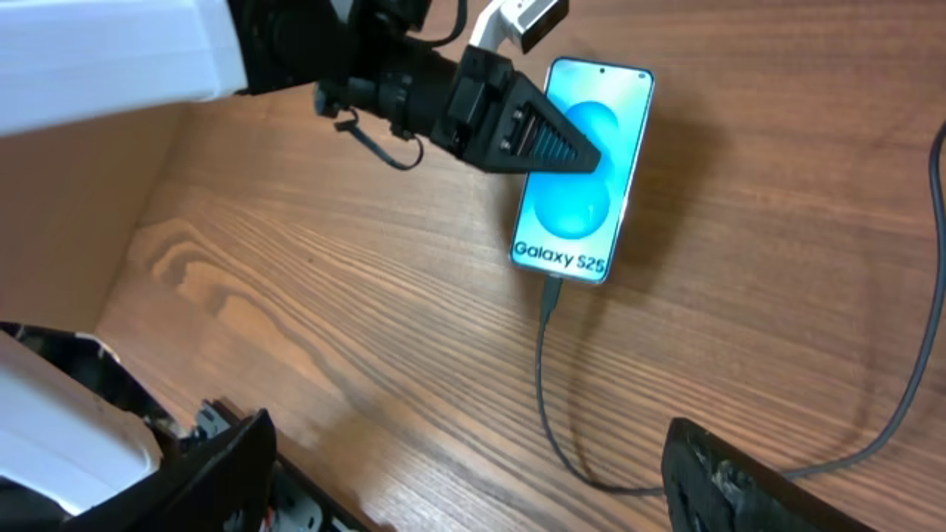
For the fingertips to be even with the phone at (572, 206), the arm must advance 25 cm.
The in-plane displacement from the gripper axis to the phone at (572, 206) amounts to 7 cm to the right and 3 cm down.
